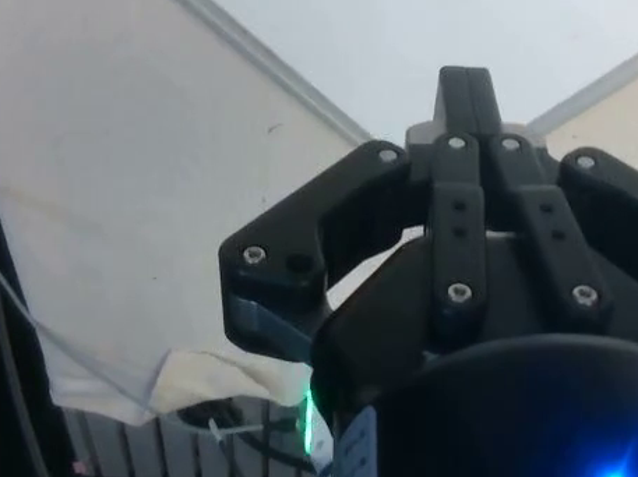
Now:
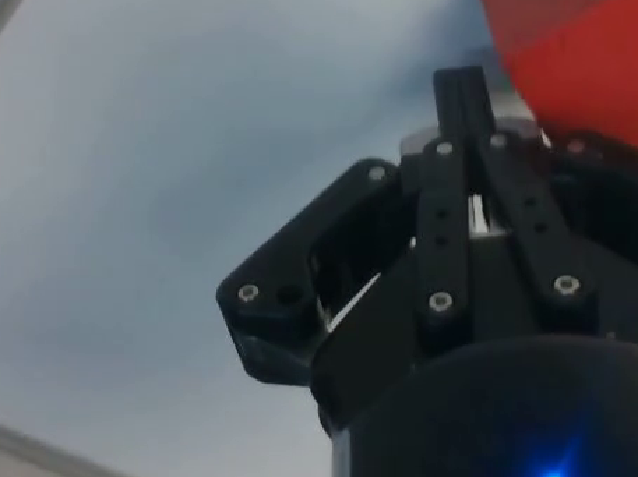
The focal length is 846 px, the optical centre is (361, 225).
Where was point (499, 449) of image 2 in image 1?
on the gripper
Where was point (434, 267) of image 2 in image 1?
moved
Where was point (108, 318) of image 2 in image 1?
out of view
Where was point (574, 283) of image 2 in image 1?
moved
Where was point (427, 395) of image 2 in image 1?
on the gripper
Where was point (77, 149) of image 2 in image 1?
out of view
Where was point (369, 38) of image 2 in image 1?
out of view
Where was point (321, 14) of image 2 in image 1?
out of view
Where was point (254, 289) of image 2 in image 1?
moved
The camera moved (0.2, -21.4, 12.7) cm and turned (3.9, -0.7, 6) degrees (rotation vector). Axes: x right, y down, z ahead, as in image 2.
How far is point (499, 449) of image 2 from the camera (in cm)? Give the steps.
In image 1: it moves with the camera, so can't triangulate
Depth by eye ≈ 10.5 cm
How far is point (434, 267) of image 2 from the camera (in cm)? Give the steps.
In image 1: it moved, so can't triangulate
Depth by eye ≈ 14.3 cm
